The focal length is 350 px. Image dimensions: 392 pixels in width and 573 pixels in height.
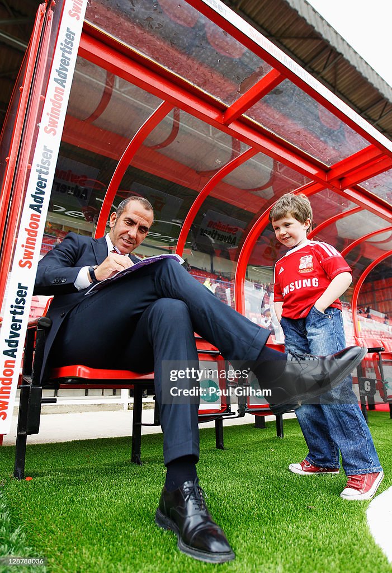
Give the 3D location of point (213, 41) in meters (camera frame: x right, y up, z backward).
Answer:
(0.15, 2.17, -3.10)

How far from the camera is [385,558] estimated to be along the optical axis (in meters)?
0.86

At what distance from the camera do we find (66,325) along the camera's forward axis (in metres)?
1.45

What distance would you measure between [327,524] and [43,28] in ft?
8.43

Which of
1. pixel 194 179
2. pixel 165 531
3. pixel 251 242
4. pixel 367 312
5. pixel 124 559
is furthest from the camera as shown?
pixel 367 312

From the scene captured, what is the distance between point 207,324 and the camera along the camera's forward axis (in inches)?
45.9

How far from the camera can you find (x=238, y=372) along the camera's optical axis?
45.5 inches

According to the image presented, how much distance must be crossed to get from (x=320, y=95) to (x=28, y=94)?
2.75m

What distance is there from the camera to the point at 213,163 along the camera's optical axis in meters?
4.43

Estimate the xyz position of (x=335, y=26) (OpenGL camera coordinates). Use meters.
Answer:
(1.34, 2.50, -3.37)

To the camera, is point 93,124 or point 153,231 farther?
point 153,231

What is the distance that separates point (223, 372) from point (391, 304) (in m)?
8.76

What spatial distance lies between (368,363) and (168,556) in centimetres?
554

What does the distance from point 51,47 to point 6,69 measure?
2.25 meters

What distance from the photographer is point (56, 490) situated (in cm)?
141

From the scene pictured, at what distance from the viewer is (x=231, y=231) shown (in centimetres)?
537

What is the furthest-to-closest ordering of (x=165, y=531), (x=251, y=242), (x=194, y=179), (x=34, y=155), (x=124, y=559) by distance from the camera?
(x=251, y=242)
(x=194, y=179)
(x=34, y=155)
(x=165, y=531)
(x=124, y=559)

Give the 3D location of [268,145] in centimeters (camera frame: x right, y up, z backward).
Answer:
(86, 168, -416)

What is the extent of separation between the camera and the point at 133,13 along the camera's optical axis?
2.88 m

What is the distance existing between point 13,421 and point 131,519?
4.39 meters

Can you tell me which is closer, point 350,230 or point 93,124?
point 93,124

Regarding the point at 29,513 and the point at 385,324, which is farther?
the point at 385,324

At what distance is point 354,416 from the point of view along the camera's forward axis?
1.55m
